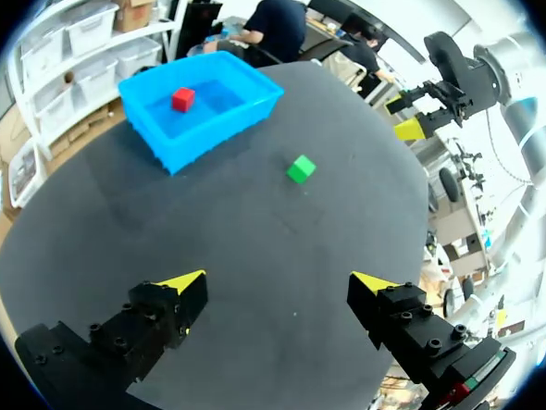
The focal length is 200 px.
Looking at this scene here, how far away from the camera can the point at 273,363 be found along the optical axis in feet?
0.611

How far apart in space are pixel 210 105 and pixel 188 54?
3.914 ft

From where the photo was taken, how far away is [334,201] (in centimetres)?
33.7

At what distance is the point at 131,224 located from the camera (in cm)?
18.9

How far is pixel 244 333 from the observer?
192 mm

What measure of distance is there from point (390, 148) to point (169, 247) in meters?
0.678

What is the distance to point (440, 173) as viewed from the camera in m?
1.175

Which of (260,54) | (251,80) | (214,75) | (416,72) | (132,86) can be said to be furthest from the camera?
(416,72)

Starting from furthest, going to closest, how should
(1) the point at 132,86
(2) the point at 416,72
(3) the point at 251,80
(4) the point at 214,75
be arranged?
(2) the point at 416,72, (4) the point at 214,75, (3) the point at 251,80, (1) the point at 132,86

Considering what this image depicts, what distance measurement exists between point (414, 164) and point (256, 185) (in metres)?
0.683

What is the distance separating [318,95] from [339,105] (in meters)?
0.077

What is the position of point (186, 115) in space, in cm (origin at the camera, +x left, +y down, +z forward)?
(14.7, -15.0, 28.1)

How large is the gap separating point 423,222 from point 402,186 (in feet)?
0.455

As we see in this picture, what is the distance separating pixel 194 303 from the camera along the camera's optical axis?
0.298ft

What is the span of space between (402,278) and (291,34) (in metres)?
1.231

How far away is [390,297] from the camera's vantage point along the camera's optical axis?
0.204 ft

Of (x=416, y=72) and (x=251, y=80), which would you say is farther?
(x=416, y=72)

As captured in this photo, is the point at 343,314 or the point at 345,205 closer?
the point at 343,314

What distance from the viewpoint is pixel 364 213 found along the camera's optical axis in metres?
0.360

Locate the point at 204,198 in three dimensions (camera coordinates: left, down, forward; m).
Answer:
(0.089, -0.008, 0.243)

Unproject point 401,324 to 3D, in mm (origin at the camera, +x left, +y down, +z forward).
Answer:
(-46, 44, 50)

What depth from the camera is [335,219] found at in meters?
0.320

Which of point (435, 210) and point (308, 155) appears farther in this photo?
point (435, 210)
